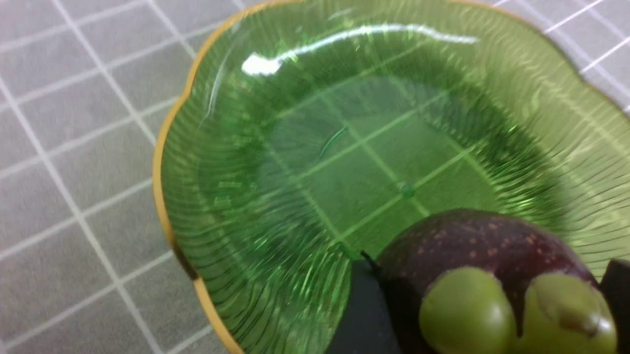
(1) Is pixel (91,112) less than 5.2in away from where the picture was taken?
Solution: nope
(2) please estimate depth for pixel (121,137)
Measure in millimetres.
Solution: It's roughly 227mm from the lens.
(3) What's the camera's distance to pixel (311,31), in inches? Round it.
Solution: Somewhere near 10in.
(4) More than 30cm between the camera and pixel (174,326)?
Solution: nope
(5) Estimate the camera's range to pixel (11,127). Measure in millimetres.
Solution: Around 218mm.
